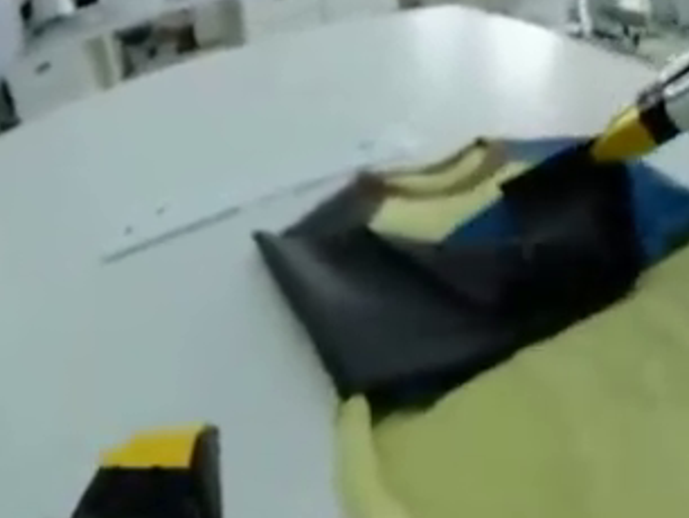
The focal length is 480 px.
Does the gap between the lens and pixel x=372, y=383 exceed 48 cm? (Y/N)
N
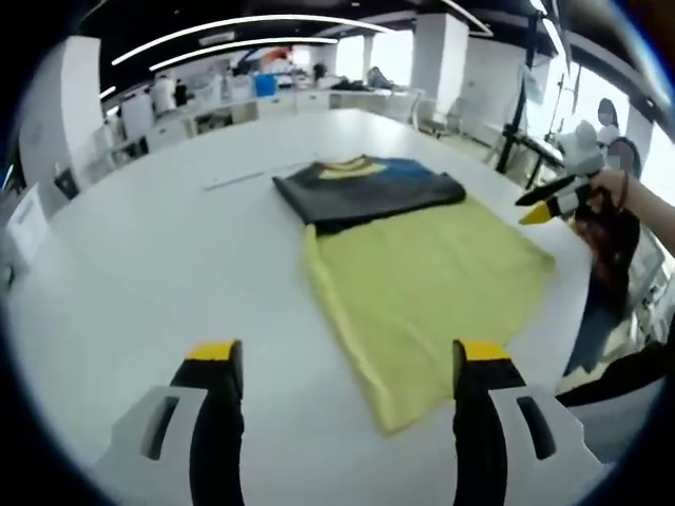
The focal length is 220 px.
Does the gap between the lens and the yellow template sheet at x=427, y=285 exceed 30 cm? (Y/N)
N
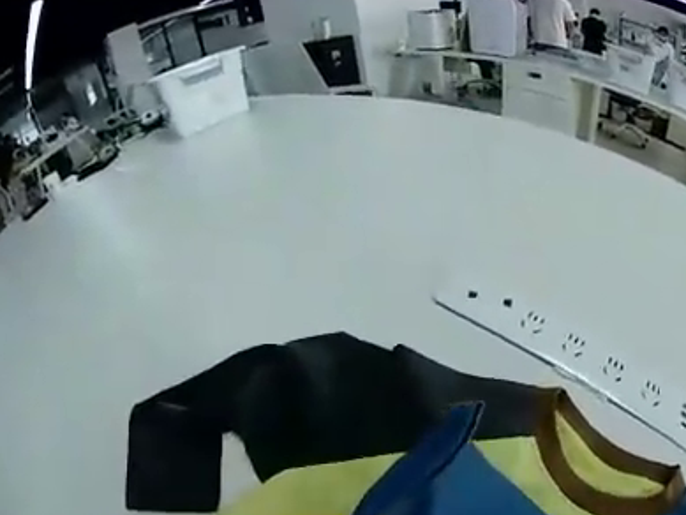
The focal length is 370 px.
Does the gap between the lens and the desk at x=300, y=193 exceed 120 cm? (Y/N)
N
